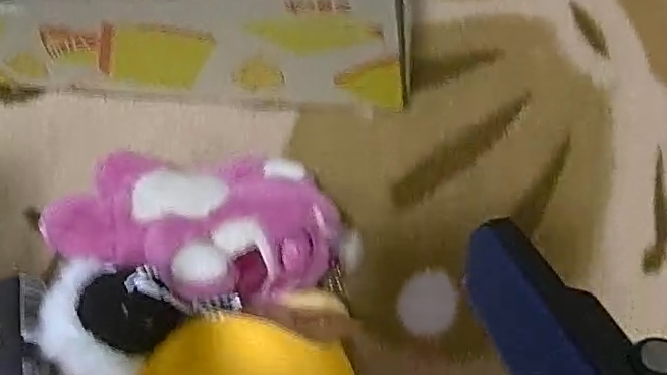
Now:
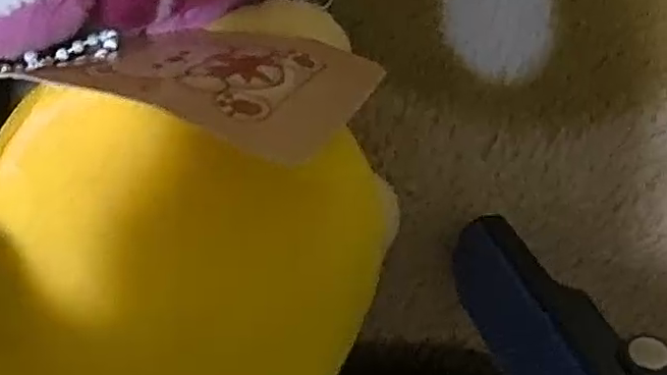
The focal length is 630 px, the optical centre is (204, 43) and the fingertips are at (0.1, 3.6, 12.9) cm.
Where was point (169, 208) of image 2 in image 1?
[264, 371]
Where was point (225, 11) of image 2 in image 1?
[290, 292]
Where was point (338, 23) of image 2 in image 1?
[343, 303]
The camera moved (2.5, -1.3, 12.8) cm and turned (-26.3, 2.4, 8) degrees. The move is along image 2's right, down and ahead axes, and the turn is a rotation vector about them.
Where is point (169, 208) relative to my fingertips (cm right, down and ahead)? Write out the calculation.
Match in image 1: (264, 371)
Lens distortion: too large to triangulate
Estimated depth ≈ 9.1 cm
Right of the camera = (x − centre x) × depth / focal length = (169 − 204) × 9.1 / 630 = -0.5 cm
Down from the camera = (y − centre y) × depth / focal length = (208 − 43) × 9.1 / 630 = 2.4 cm
Offset = (right, down, depth) − fingertips = (-0.5, 2.4, 9.1) − (0.1, 3.6, 12.9) = (-0.6, -1.2, -3.8) cm
Between the fingers? no
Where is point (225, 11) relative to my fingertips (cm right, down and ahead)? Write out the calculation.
Match in image 1: (290, 292)
Lens distortion: too large to triangulate
Estimated depth ≈ 11.2 cm
Right of the camera = (x − centre x) × depth / focal length = (225 − 204) × 11.2 / 630 = 0.4 cm
Down from the camera = (y − centre y) × depth / focal length = (11 − 43) × 11.2 / 630 = -0.6 cm
Offset = (right, down, depth) − fingertips = (0.4, -0.6, 11.2) − (0.1, 3.6, 12.9) = (0.3, -4.2, -1.7) cm
Between the fingers? no
